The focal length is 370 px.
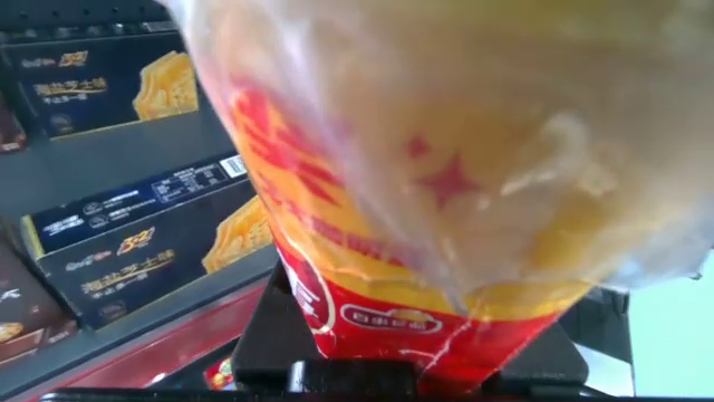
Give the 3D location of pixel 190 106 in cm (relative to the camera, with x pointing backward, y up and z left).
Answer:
(-46.8, 12.9, 21.2)

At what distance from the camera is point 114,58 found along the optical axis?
1.230ft

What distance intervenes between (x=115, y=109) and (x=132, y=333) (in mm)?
259

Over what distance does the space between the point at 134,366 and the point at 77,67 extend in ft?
0.948

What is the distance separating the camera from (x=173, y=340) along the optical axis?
1.007 ft

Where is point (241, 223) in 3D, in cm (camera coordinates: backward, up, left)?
(-30.3, -1.3, 9.4)

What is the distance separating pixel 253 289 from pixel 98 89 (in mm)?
271

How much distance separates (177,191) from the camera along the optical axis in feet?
0.835

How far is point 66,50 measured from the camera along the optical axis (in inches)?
13.62

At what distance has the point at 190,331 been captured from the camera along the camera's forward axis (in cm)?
31.3

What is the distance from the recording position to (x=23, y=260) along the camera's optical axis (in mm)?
208

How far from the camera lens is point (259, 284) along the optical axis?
13.54 inches

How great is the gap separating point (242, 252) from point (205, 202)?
90 millimetres

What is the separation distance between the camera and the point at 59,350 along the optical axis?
27.0 cm

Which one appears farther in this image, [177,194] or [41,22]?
[41,22]

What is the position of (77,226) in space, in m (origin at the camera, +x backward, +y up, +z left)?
(-0.223, -0.011, 0.169)

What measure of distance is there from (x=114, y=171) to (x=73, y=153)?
52mm

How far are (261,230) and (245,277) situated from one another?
0.046m

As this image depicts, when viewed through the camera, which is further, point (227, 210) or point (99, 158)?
point (99, 158)

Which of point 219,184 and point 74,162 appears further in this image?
point 74,162

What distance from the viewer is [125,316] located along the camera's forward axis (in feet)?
0.963
